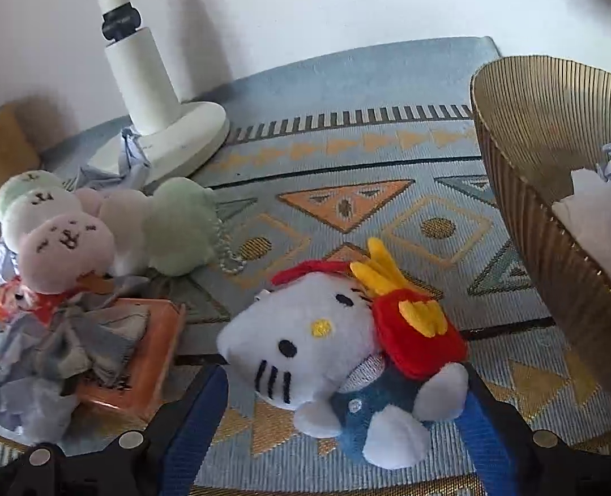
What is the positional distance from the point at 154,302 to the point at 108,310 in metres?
0.023

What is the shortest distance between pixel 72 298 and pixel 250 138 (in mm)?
189

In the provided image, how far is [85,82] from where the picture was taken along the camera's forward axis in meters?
0.326

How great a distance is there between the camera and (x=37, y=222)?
0.138 metres

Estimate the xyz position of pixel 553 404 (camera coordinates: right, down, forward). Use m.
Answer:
(0.098, 0.061, 0.103)

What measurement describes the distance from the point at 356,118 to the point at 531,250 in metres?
0.219

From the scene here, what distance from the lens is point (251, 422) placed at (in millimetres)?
126

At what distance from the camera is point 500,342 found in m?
0.127

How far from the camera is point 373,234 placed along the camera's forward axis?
7.16 inches

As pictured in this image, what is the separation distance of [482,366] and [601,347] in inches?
2.73

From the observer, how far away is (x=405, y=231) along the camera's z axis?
17.9 cm

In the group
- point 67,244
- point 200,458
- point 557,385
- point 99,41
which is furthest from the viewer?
point 99,41

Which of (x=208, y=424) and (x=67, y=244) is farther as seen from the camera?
(x=67, y=244)

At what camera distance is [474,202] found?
0.185 m

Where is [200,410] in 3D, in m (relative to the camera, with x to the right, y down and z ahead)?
(-0.031, 0.046, 0.089)

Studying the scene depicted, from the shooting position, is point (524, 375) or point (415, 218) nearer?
point (524, 375)

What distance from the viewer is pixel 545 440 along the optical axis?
0.060 meters
